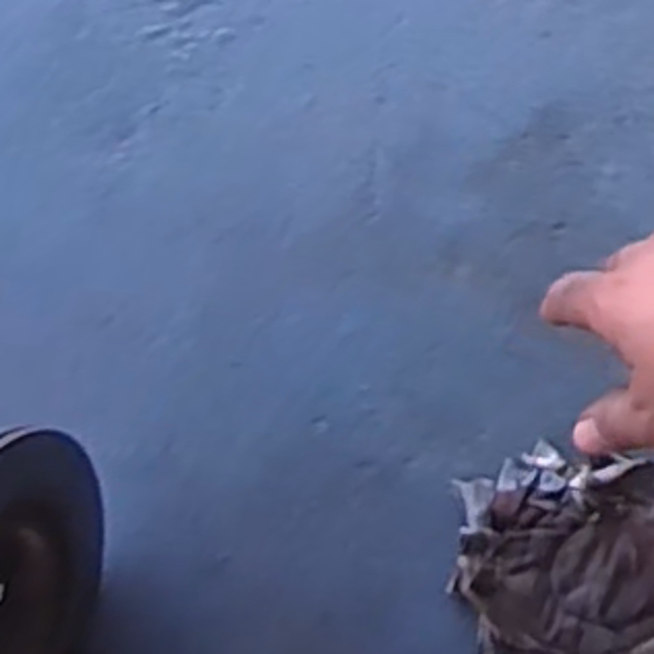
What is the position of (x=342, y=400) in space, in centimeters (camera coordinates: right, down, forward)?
(1.2, 5.4, 89.1)

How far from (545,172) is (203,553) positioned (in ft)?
1.259

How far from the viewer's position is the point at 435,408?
890mm

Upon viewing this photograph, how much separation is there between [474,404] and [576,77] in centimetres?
26.2

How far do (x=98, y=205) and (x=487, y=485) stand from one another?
1.247 feet

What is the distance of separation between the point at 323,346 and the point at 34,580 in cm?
26.3

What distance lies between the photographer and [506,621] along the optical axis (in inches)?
32.86

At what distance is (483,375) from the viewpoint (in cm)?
89.4

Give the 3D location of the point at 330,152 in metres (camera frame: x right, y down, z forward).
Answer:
(0.003, -0.137, 0.930)

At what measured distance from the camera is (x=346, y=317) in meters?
0.910

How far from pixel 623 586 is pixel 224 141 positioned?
1.496ft

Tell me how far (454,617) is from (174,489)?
0.761ft

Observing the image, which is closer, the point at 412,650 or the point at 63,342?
the point at 412,650

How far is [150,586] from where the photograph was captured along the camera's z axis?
923 millimetres

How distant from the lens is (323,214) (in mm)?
926

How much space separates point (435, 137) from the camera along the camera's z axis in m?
0.913

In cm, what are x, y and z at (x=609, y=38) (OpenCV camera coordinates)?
(21.7, -22.2, 89.2)

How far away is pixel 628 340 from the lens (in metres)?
0.401

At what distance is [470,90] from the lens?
2.987ft
